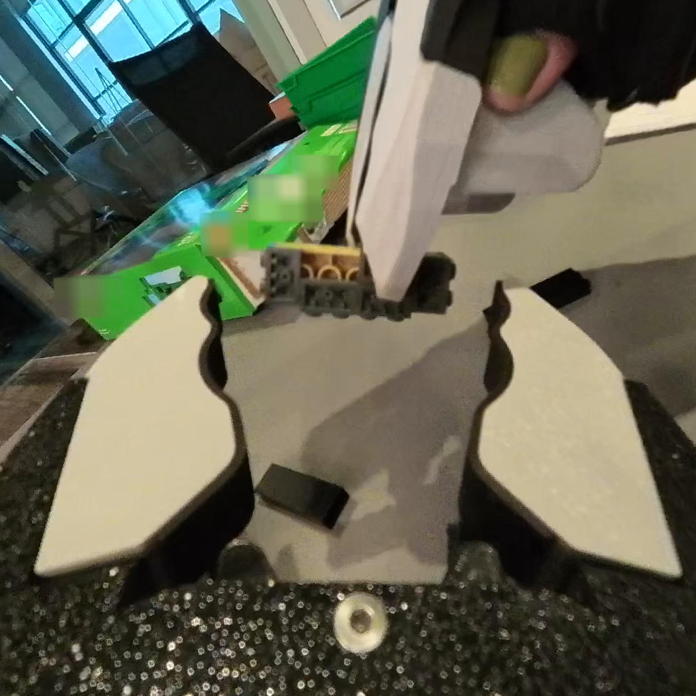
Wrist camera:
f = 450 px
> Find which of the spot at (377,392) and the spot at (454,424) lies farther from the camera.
The spot at (377,392)
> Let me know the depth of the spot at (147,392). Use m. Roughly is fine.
0.09 metres
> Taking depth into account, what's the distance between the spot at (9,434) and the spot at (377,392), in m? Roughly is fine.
2.96 metres
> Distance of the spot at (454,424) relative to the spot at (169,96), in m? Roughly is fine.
1.28 metres
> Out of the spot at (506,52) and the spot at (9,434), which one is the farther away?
The spot at (9,434)
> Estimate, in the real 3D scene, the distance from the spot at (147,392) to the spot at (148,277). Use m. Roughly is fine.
0.35 metres
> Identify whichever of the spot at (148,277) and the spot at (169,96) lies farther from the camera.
The spot at (169,96)
